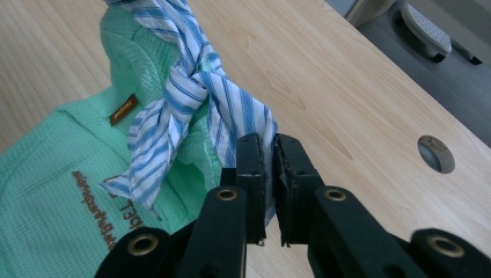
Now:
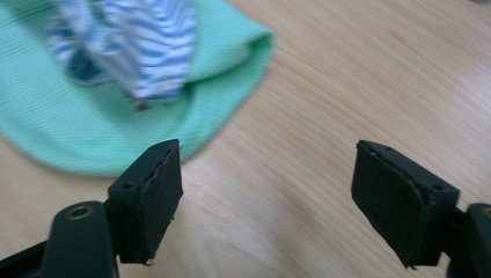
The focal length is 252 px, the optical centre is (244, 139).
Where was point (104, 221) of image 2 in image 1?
on the gripper
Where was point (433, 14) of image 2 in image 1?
[394, 190]
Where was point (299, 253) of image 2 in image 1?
out of view
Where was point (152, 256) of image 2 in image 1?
on the gripper
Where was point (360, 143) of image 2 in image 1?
on the gripper
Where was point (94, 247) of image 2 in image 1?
on the gripper
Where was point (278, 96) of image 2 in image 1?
out of view
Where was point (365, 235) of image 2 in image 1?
out of view
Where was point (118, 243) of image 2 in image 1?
on the gripper
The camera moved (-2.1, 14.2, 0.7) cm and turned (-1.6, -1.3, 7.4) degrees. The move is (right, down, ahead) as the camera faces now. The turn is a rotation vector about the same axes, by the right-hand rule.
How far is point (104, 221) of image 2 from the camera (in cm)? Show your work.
Same point in image 1: it moves with the camera, so can't triangulate
Depth ≈ 6.0 cm
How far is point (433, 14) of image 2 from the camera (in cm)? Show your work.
Same point in image 1: (394, 190)
Lens distortion: small
With the camera's turn undone = (394, 190) rotated by (1.6, 1.3, -7.4) degrees = (406, 163)
Parallax in y = 163 - 14 = 149 px
Pixels from centre = 163 - 139 = 24 px
Depth = (focal length * move down - pixels from centre * move ahead) / parallax = (252 * 14.2 - 24 * 0.7) / 149 = (3578.4 - 16.8) / 149 = 3561.6 / 149 = 23.9 cm
